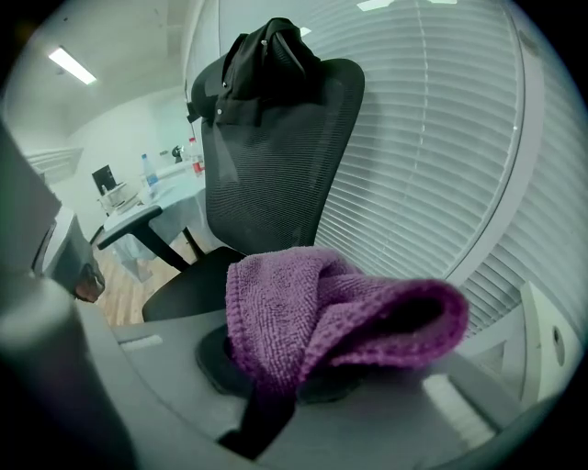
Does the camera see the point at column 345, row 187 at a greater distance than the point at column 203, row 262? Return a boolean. false
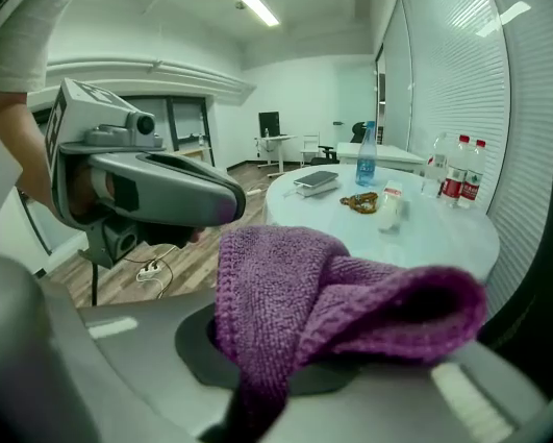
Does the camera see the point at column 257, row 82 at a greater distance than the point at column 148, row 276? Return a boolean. true
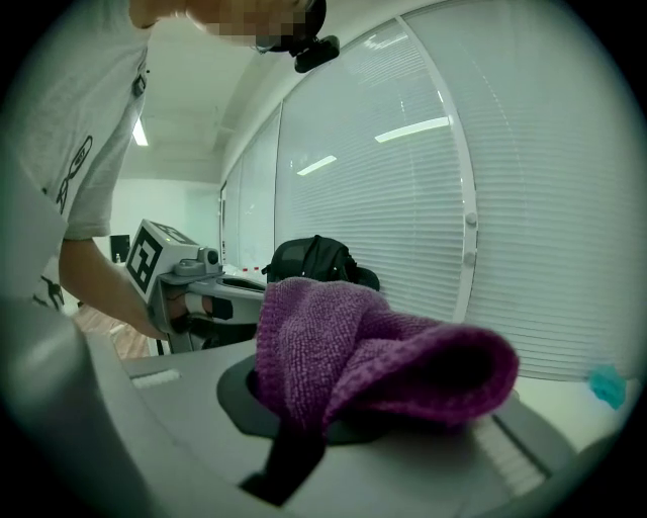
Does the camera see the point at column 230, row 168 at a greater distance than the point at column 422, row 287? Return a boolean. true
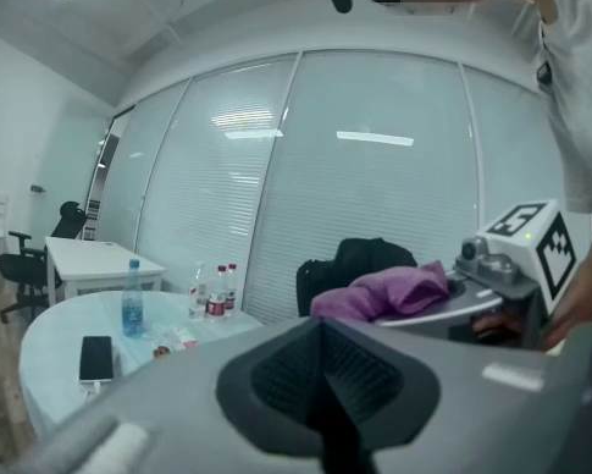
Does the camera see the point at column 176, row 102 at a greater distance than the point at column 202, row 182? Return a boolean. true
